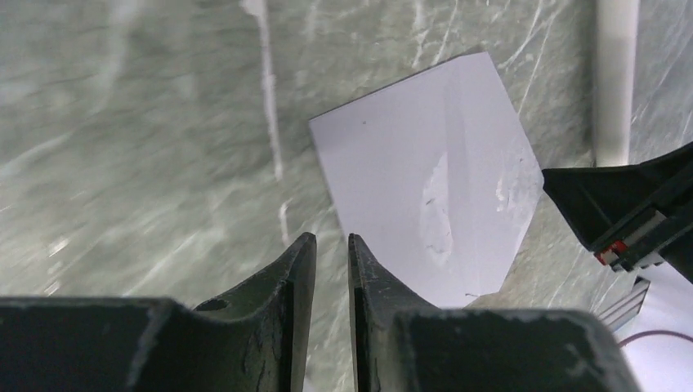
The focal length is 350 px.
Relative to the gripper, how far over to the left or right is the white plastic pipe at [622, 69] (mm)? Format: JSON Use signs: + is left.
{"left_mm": -229}
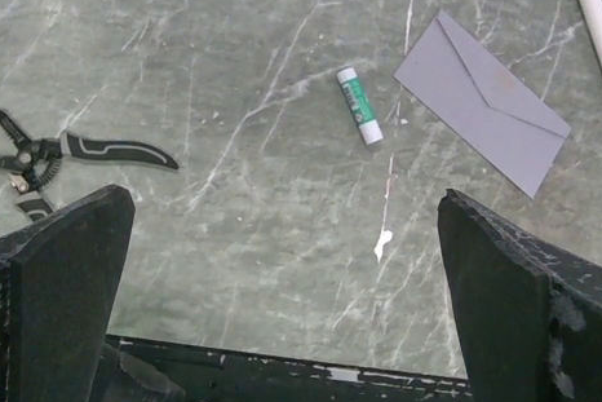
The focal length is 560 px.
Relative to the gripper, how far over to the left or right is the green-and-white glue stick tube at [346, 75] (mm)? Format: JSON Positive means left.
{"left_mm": -45}
